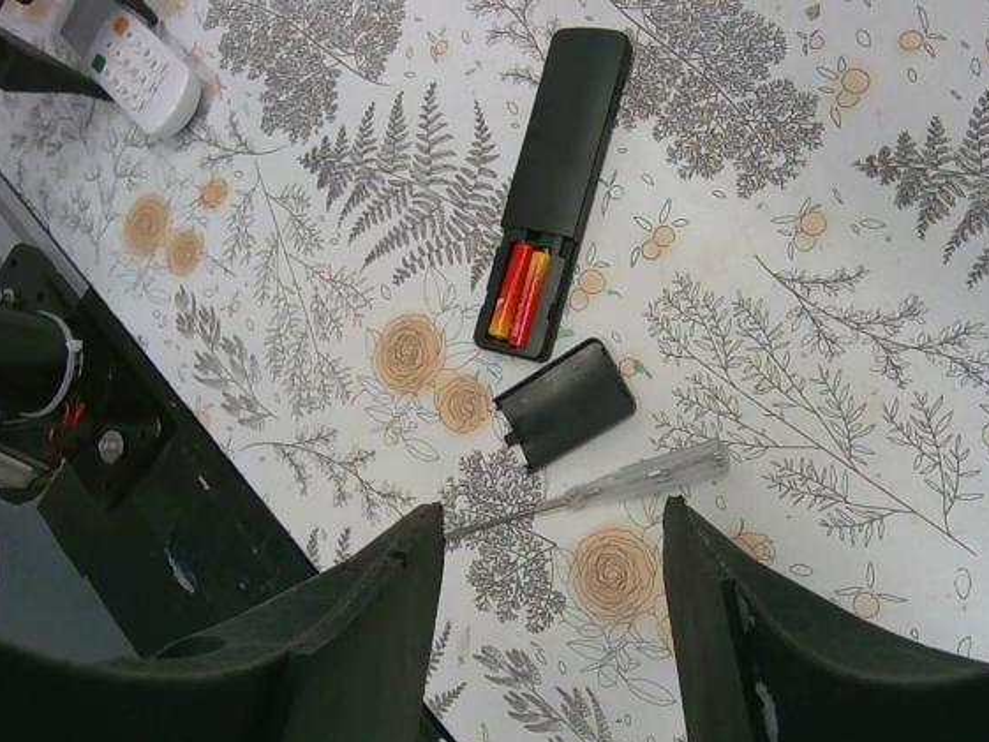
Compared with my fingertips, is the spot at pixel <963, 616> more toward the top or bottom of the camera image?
bottom
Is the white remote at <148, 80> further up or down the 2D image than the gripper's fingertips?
up
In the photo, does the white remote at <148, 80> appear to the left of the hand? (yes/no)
yes
